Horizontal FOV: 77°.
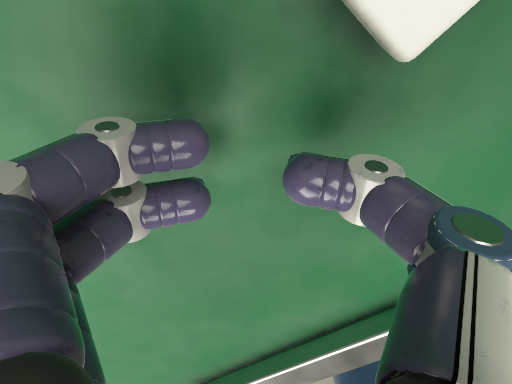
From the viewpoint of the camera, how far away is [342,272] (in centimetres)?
19.4

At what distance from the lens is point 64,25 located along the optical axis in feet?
0.337

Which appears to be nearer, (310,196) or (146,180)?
(310,196)

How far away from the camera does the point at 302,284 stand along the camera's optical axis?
0.657 feet

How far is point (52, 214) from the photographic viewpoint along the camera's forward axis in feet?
0.248

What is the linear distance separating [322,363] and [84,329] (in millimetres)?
207

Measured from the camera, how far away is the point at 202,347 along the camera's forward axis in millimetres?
251

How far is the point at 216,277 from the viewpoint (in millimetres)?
193

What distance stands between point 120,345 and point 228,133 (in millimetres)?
204

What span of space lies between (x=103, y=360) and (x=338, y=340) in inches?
7.41

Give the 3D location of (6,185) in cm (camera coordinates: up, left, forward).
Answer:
(0.1, 5.2, 6.7)

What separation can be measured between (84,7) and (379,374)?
0.125 meters

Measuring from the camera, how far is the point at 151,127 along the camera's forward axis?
0.095 meters

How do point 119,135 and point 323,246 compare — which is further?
point 323,246

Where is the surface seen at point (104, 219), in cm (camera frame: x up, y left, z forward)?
(-0.8, 4.5, 9.6)

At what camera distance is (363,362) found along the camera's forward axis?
23.6cm

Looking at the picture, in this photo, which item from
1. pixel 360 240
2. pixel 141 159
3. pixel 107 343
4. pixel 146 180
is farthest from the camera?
pixel 107 343

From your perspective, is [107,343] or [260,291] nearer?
[260,291]

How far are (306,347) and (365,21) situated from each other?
0.225 m

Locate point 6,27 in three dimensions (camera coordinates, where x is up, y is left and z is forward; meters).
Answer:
(0.053, 0.080, 0.103)

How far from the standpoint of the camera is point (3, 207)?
6.1cm

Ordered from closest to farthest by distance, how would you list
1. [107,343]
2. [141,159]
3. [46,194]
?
[46,194] < [141,159] < [107,343]

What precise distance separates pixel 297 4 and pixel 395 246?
8.0cm
